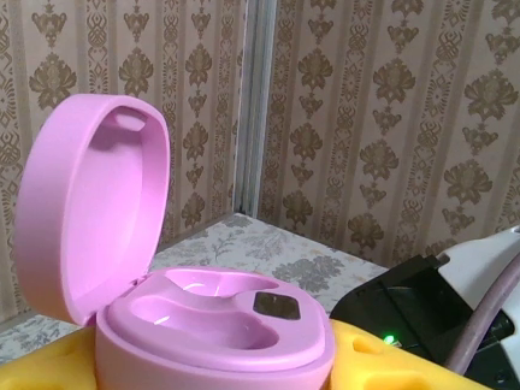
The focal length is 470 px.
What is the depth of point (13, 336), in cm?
58.0
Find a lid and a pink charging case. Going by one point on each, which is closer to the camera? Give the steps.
Lid: pixel (94, 185), depth ≈ 9.3 cm
Pink charging case: pixel (214, 358), depth ≈ 6.4 cm
Depths: 6.4 < 9.3
Closer to the camera: pink charging case
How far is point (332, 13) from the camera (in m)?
0.788
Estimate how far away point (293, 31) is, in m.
0.844
